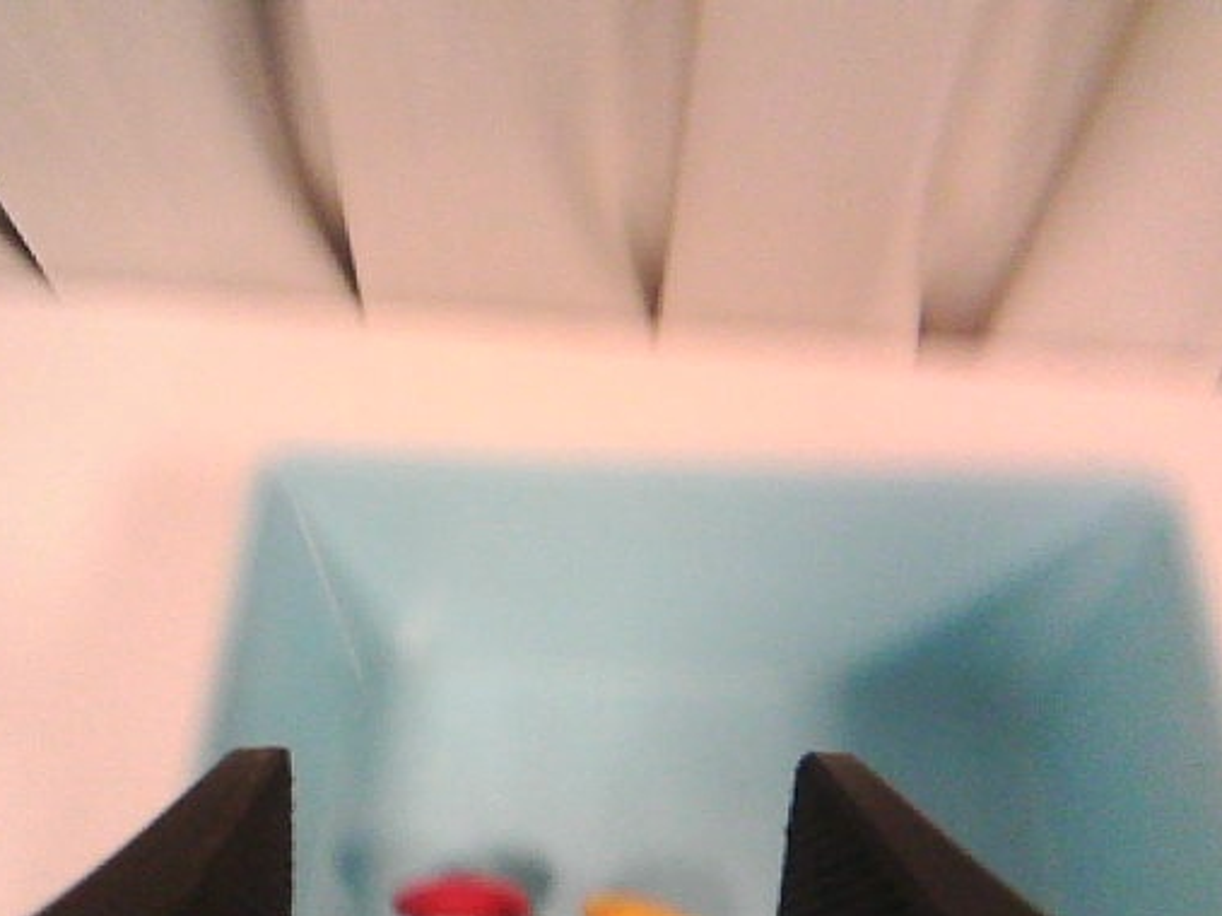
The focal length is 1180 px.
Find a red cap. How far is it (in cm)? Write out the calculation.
Pixel: (476, 897)
Endpoints: (396, 897), (529, 901)
Apparent size = sqrt((529 - 396)^2 + (901 - 897)^2) = 133 px
Real size: about 3.6 cm
Distance from the camera = focal length * real size / apparent size = 1180 * 3.6 / 133 = 31.9 cm
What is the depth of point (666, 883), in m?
0.353
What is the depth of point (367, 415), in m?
0.454
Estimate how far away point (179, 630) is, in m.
0.407
